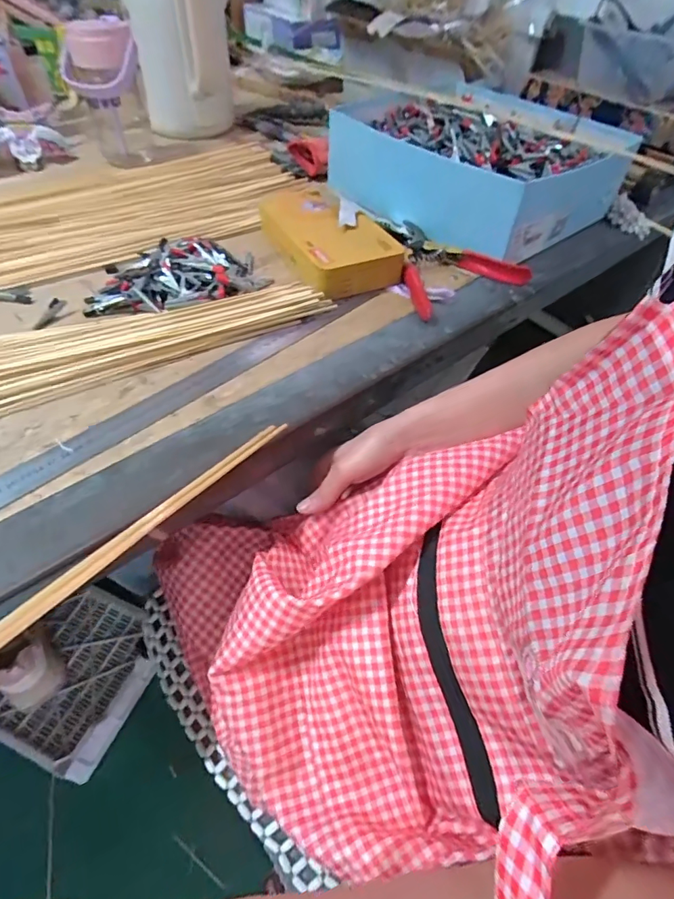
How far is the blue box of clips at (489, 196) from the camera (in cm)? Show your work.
Edges: (329, 124), (622, 185)
True span: about 41.5 cm
Span in the image = sqrt((622 - 329)^2 + (185 - 124)^2) = 299 px
Focal length: about 470 px
Depth = focal length * true span / span in the image = 470 * 41.5 / 299 = 65.2 cm
